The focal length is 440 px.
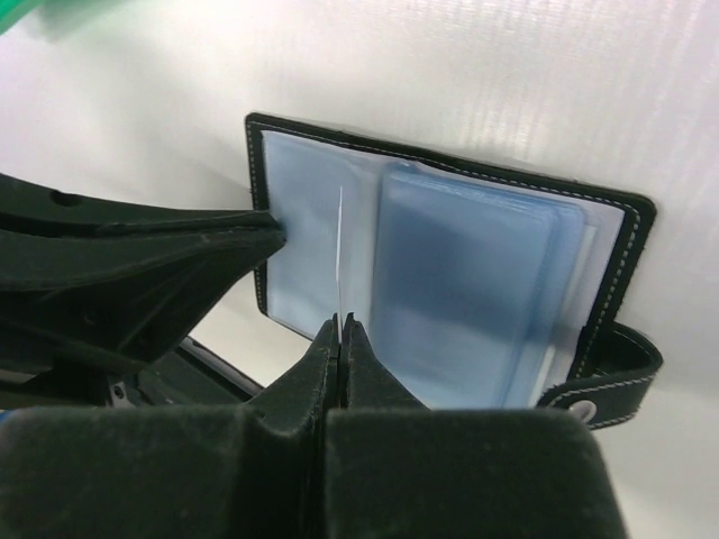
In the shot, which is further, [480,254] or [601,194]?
[480,254]

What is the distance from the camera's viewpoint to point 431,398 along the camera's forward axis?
18.6 cm

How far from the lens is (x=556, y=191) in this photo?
0.422 ft

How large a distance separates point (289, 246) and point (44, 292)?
94 mm

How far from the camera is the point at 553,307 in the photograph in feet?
0.467

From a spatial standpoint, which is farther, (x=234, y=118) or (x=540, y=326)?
(x=234, y=118)

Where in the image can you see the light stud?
(583, 410)

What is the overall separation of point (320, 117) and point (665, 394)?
0.152 m

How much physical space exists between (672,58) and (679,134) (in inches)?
0.70

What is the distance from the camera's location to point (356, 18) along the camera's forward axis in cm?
14.4

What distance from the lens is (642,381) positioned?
11.8 centimetres

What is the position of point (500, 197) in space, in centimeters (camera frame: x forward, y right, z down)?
(13.7, 4.3, -2.3)

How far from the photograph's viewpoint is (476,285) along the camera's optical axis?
15.3 centimetres

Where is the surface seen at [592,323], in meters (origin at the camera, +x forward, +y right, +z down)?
(0.139, 0.073, 0.017)

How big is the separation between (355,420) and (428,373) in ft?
0.505

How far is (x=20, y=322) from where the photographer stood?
0.434 feet

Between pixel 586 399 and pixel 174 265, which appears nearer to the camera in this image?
pixel 586 399

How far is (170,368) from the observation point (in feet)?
1.170
